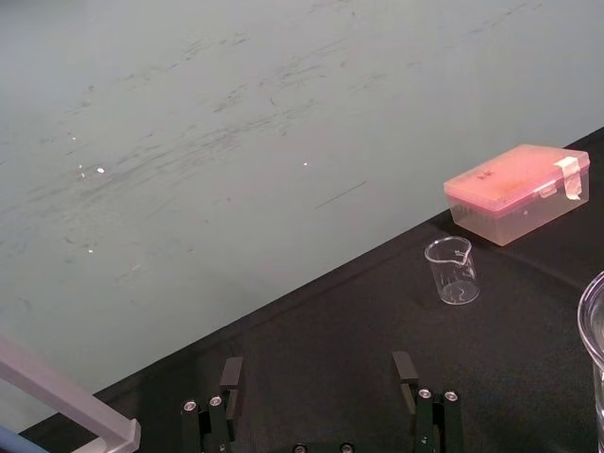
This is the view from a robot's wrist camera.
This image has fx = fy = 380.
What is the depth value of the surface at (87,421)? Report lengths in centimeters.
35.3 cm.
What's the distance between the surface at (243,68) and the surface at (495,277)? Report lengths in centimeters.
49.9 cm.
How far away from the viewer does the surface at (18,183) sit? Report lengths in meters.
0.589 m.
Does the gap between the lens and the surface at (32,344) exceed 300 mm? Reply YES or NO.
YES.
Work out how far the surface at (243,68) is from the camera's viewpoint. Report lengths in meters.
0.616 m.
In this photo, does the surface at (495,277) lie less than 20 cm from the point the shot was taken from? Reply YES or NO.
NO.
